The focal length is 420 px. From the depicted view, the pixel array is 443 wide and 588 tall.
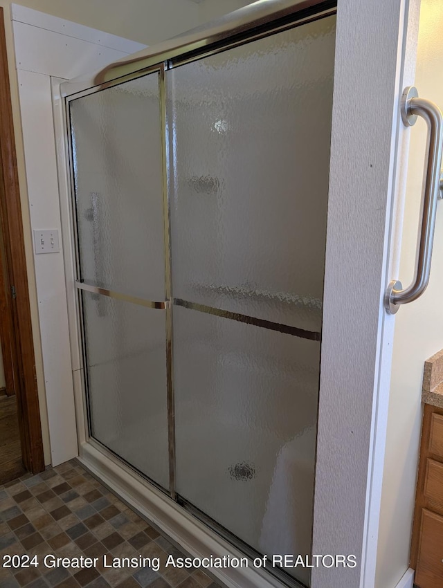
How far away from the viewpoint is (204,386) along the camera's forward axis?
154 centimetres

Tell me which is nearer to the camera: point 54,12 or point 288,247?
point 288,247

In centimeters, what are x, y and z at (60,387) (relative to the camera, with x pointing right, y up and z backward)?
(-82, -48, -213)

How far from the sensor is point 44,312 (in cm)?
204

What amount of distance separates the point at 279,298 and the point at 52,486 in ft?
5.15

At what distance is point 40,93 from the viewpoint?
6.23 feet

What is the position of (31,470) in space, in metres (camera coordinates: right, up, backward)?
(-0.96, -0.90, -2.12)

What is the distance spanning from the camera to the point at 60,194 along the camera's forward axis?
2.01 metres

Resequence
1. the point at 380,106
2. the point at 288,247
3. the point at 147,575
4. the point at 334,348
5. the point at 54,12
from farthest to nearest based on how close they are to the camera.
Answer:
the point at 54,12 → the point at 147,575 → the point at 288,247 → the point at 334,348 → the point at 380,106

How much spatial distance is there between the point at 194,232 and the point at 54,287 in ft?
3.12

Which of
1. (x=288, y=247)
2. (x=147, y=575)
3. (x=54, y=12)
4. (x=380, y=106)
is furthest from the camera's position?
(x=54, y=12)

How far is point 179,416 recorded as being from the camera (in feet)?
5.45

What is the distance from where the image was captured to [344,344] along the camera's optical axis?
95 centimetres

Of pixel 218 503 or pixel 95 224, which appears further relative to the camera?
pixel 95 224

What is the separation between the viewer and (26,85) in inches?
73.1

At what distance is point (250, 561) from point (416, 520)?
0.57m

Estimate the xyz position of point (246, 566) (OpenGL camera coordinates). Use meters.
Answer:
(0.09, -0.95, -1.46)

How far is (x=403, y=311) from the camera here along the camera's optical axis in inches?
41.0

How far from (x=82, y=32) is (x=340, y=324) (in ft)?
6.35

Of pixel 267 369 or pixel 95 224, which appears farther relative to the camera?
pixel 95 224

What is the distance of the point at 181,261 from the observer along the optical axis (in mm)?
1534

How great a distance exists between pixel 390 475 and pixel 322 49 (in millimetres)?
1133

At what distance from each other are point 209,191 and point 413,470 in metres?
1.10
